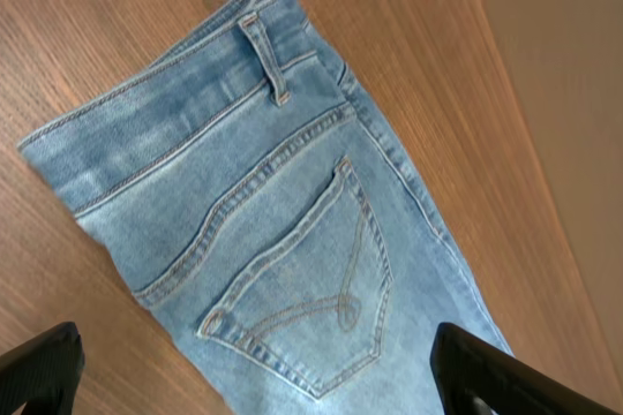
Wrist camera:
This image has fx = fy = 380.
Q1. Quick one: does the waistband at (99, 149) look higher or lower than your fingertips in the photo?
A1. Higher.

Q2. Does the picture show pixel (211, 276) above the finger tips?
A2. Yep.

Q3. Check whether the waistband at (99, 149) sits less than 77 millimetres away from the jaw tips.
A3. Nope.

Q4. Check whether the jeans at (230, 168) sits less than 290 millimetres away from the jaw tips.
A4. Yep.

